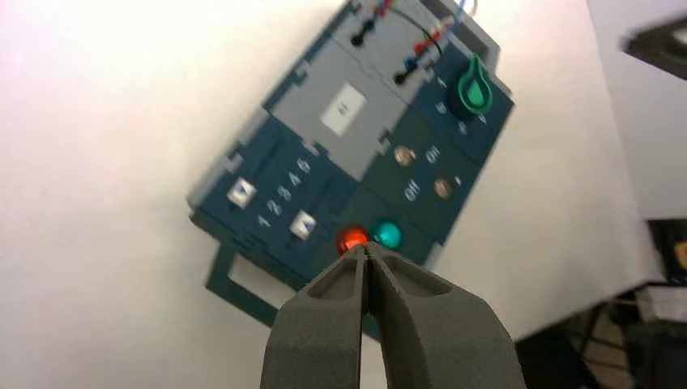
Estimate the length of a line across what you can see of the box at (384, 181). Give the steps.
Physical span ≈ 21.7 cm
Edge pixels: (272, 90), (449, 233)
Apparent span = √((449 - 272)² + (233 - 90)²) = 228 px
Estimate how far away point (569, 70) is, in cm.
58.7
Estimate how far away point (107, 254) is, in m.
0.313
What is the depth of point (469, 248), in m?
0.463
